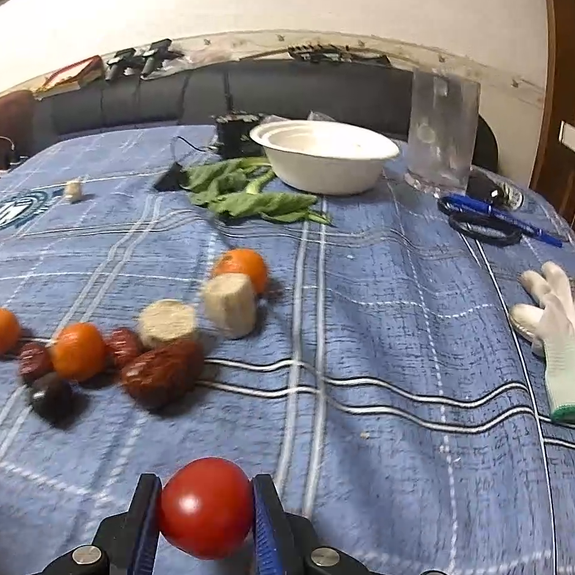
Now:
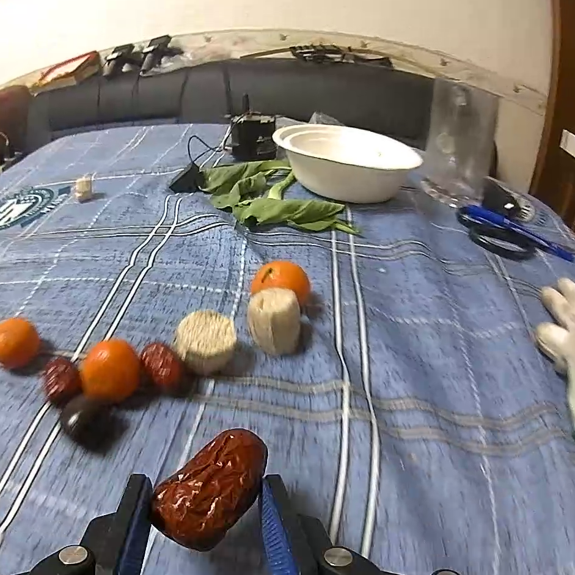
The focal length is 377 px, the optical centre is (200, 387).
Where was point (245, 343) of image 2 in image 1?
[205, 327]
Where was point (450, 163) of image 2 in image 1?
[435, 155]
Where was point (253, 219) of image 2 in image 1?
[227, 213]
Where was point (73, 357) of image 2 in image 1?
[49, 343]
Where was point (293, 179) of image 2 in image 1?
[273, 175]
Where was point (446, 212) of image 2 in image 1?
[427, 202]
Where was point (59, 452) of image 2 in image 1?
[29, 427]
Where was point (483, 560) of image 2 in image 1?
[438, 540]
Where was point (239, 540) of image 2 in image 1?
hidden
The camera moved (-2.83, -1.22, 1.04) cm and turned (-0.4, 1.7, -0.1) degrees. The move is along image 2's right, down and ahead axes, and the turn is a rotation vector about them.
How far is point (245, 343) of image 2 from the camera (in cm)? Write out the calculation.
Same point in image 1: (205, 327)
Lens distortion: small
Corrected for the turn = (205, 327) rotated by (0.4, -1.7, 0.1) degrees = (194, 324)
Shift in x = 194 − 245 = -51 px
Pixels from centre = 194 − 200 = -6 px
Depth = (focal length × move right − pixels from centre × move ahead) ÷ shift = (377 × (-2.83) − (-6) × 1.04) ÷ (-51) = (-1066.91 − (-6.24)) ÷ (-51) = -1060.67 ÷ (-51) = 20.8 cm
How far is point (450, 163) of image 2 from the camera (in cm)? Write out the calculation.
Same point in image 1: (435, 155)
Lens distortion: too large to triangulate
Depth ≈ 28.4 cm
